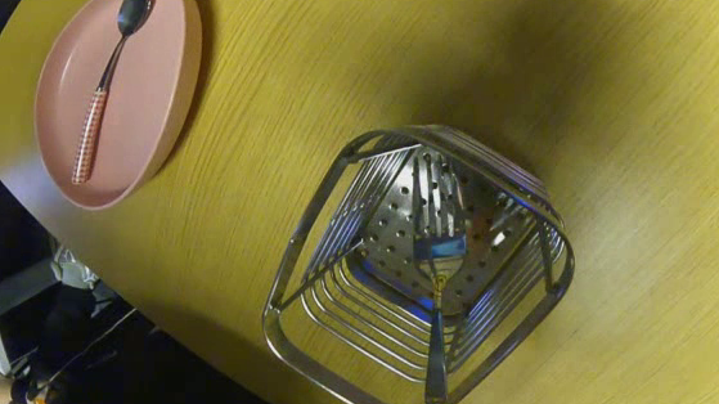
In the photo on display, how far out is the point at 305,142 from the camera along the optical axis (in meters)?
0.232

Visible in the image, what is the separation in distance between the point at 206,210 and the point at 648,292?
0.270m

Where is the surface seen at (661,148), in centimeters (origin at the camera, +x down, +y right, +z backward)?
(-4.0, 13.6, -16.2)

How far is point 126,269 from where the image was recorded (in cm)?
32.2

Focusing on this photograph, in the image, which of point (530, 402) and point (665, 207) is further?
point (530, 402)

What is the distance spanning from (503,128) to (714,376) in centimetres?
20.7

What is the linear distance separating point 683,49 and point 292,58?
19.7 centimetres

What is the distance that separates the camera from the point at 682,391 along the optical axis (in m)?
0.173

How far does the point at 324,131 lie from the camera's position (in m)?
0.226

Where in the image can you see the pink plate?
(162, 120)

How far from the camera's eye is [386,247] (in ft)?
0.697

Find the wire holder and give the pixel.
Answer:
(329,223)

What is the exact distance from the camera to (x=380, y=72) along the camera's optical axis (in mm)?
209

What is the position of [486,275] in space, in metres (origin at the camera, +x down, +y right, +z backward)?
(0.041, 0.063, -0.199)

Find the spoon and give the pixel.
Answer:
[111, 75]

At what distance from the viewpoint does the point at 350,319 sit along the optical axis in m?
0.242

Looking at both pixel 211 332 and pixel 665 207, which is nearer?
pixel 665 207

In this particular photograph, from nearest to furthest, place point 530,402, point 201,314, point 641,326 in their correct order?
point 641,326, point 530,402, point 201,314

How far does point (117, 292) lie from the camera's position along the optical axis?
338mm

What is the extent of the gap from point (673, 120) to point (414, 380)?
222 mm
